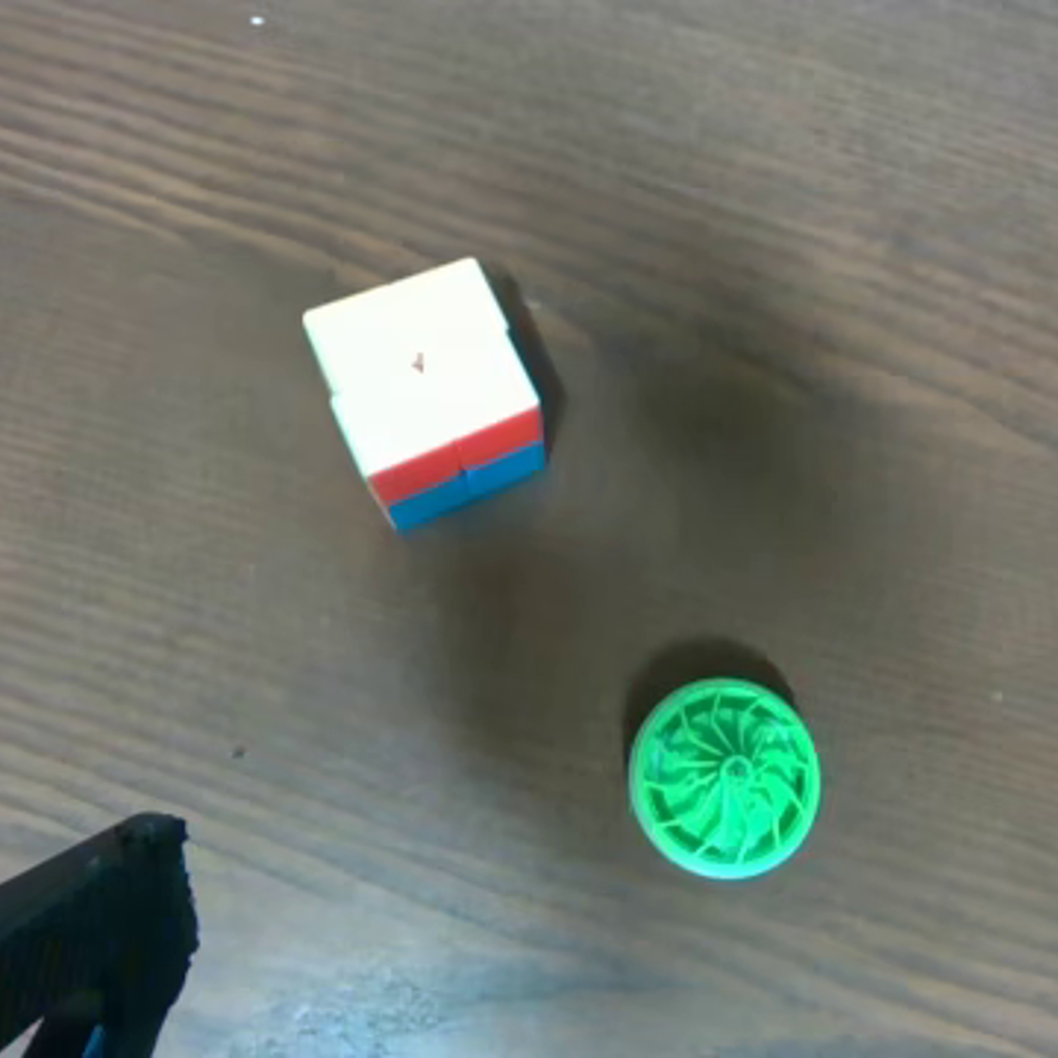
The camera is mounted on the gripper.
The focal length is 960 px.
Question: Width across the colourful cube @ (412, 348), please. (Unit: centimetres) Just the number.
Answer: 5

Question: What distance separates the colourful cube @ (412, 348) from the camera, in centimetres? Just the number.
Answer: 25

